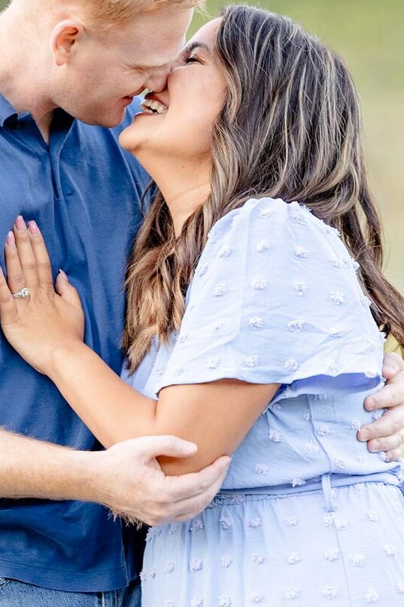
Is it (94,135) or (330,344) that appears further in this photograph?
(94,135)

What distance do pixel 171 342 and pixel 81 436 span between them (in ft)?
0.87

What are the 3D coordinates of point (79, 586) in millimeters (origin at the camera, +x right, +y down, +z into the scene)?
(-241, 556, 2671)

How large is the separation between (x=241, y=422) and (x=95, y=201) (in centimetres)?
71

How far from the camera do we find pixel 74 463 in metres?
2.39

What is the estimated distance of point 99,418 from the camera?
8.26 feet

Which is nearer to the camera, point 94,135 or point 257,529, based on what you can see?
point 257,529

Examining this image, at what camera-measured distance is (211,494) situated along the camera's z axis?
2.43 m

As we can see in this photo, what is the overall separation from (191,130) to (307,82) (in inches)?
9.7

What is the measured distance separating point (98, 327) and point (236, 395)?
1.62 ft

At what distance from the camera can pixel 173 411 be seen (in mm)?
2430

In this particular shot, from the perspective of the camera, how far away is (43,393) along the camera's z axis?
8.78ft

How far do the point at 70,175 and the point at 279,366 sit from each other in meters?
0.70

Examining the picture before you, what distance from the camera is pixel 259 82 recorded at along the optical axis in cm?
266

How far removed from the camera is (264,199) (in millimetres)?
2536

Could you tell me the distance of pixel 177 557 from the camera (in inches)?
102

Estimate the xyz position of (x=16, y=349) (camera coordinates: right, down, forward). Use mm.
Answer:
(-361, 90, 2632)

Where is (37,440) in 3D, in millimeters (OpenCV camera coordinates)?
(-301, 249, 2468)

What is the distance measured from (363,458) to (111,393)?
50 cm

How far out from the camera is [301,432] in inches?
101
